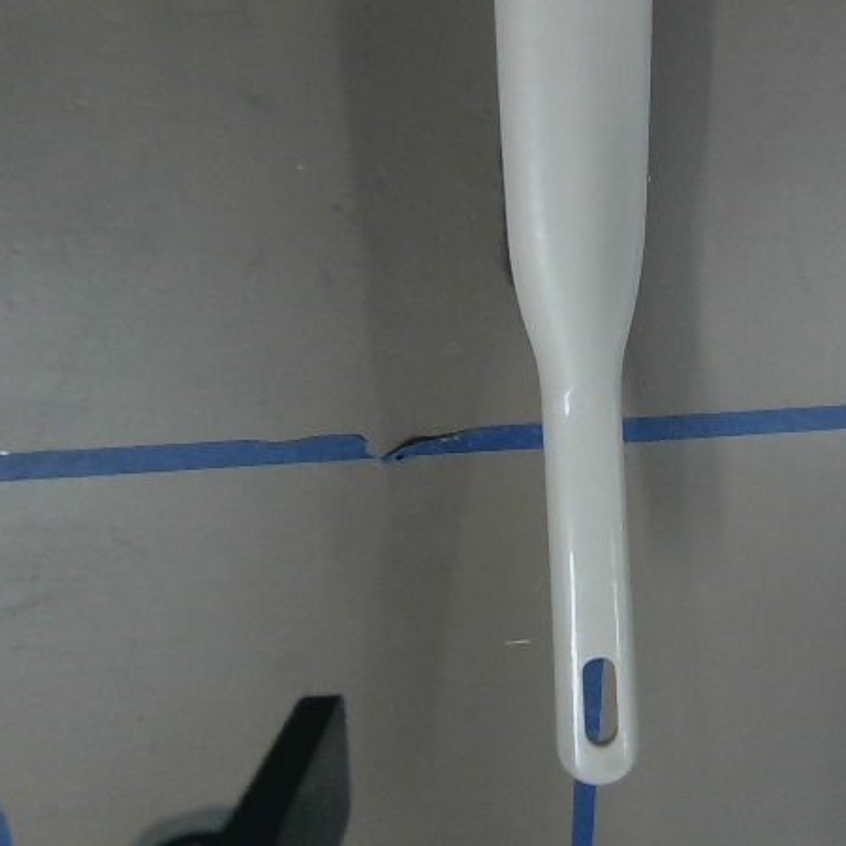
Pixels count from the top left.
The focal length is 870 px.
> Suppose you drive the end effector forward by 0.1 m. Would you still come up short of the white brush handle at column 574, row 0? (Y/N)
N
